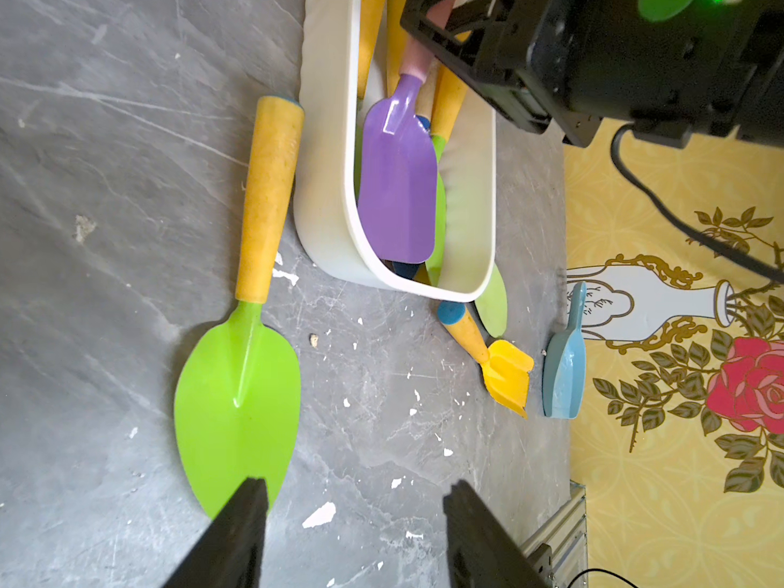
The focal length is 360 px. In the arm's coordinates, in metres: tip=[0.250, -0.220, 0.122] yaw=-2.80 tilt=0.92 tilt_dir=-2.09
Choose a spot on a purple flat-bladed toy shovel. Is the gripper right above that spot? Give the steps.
Purple flat-bladed toy shovel: at (398, 189)
Spot straight below the gripper: (186, 423)
Gap right in the picture ≈ 0.123 m
Gap up in the picture ≈ 0.130 m
Picture right, in the arm's axes = (cos(yaw), sin(yaw)) = (cos(-2.80), sin(-2.80)) = (-0.942, -0.335)
Picture up, in the arm's axes = (-sin(yaw), cos(yaw)) = (0.335, -0.942)
Move = gap right × picture right + gap up × picture up = 0.123 × (-0.942, -0.335) + 0.130 × (0.335, -0.942) = (-0.072, -0.164) m
New position = tip + move = (0.250, -0.220) + (-0.072, -0.164) = (0.178, -0.384) m
Length of the move = √((-0.072)² + (-0.164)²) = 0.179 m
Lined up (within 0.02 m)? 0.179 ≥ 0.02, so no
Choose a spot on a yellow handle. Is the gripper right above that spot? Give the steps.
Yellow handle: at (269, 199)
Spot straight below the gripper: (186, 423)
Gap right in the picture ≈ 0.030 m
Gap up in the picture ≈ 0.104 m
Picture right, in the arm's axes = (cos(yaw), sin(yaw)) = (cos(-2.80), sin(-2.80)) = (-0.942, -0.335)
Picture up, in the arm's axes = (-sin(yaw), cos(yaw)) = (0.335, -0.942)
Move = gap right × picture right + gap up × picture up = 0.030 × (-0.942, -0.335) + 0.104 × (0.335, -0.942) = (0.007, -0.108) m
New position = tip + move = (0.250, -0.220) + (0.007, -0.108) = (0.257, -0.328) m
Length of the move = √(0.007² + (-0.108)²) = 0.108 m
Lined up (within 0.02 m)? 0.108 ≥ 0.02, so no
